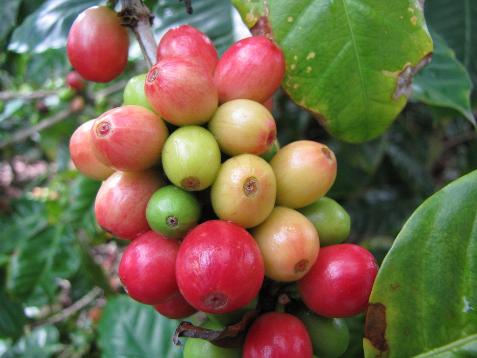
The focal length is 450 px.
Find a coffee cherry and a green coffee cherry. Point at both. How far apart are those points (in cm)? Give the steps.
Coffee cherry: pixel (219, 266), depth ~ 7.3 cm
Green coffee cherry: pixel (173, 211), depth ~ 7.7 cm
Gap in the image plane ~ 1.2 cm
Depth gap = 7.7 - 7.3 = 0.4 cm
Total distance = sqrt(gap in the image plane**2 + depth gap**2) = sqrt(1.2**2 + 0.4**2) = 1.3 cm
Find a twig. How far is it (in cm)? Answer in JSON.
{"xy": [71, 307], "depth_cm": 24.7}
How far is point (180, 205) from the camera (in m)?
0.078
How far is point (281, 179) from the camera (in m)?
0.084
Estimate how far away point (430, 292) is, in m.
0.081
